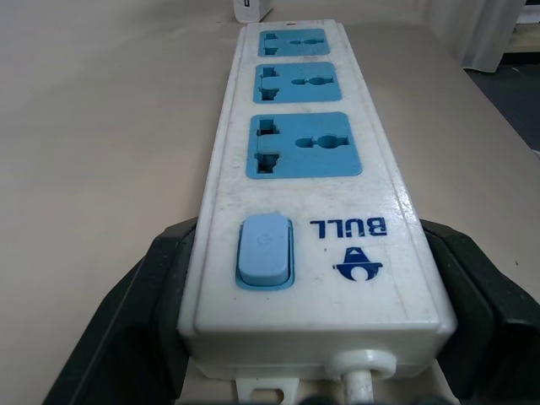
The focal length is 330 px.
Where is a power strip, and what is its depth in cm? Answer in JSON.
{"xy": [314, 283], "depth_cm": 6.9}
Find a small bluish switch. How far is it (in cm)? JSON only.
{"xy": [265, 244], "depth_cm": 7.2}
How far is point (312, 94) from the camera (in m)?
0.122
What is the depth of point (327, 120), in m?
0.109
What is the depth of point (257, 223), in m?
0.076
